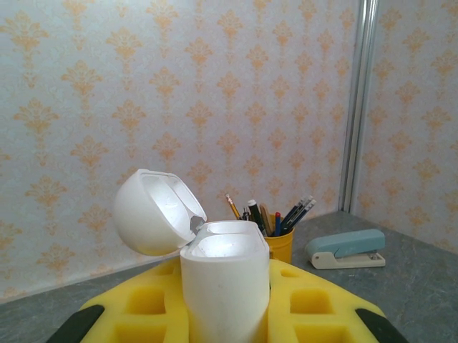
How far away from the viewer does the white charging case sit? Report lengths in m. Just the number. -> 0.058
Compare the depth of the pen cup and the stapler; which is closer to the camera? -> pen cup
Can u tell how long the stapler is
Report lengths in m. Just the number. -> 0.145
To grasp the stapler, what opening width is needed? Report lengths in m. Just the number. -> 0.065
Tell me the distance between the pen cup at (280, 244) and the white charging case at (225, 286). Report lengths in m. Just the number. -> 0.382
